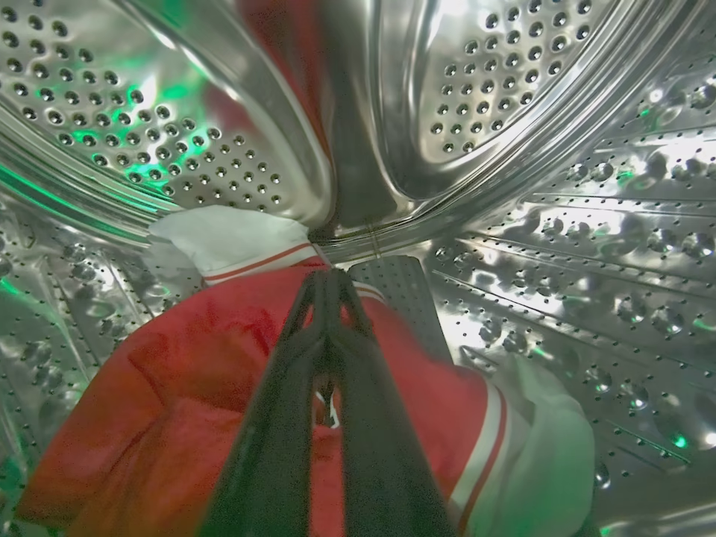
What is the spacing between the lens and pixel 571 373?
8.88 inches

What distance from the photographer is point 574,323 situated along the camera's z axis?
24.0cm

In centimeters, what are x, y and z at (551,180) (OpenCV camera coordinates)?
(15.4, -7.0, 30.1)

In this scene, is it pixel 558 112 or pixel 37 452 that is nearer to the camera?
pixel 37 452

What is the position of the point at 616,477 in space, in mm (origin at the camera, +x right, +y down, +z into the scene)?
(128, 104, 186)

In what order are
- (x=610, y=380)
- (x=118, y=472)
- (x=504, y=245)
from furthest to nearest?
(x=504, y=245), (x=610, y=380), (x=118, y=472)

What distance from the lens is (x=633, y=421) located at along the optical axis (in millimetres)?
195

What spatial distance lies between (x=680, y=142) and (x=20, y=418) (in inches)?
16.53

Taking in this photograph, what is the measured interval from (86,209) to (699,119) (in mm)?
420

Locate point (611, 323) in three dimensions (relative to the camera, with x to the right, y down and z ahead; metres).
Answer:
(0.150, 0.033, 0.225)

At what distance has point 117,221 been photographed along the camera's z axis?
10.44 inches

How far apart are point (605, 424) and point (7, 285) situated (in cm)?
34.8

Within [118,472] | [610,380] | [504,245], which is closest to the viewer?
[118,472]

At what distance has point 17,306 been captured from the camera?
0.653 ft

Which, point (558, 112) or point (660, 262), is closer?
point (660, 262)

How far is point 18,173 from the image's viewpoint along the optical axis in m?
0.222

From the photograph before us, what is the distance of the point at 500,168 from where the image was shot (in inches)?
12.91

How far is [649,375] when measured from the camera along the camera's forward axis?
0.659ft

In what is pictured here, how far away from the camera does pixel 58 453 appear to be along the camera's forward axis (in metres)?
0.171

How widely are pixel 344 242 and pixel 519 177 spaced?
16.4cm

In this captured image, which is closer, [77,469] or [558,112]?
[77,469]

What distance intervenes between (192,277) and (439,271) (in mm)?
200

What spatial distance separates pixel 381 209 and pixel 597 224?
0.167m
